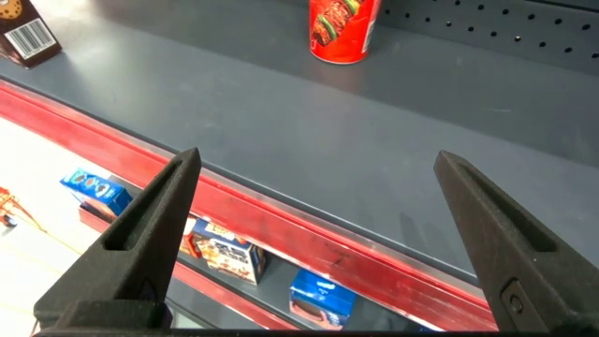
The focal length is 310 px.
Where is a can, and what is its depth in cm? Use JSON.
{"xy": [342, 28], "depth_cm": 30.0}
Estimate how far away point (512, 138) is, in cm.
26.2
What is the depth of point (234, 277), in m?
0.572
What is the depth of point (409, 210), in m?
0.216
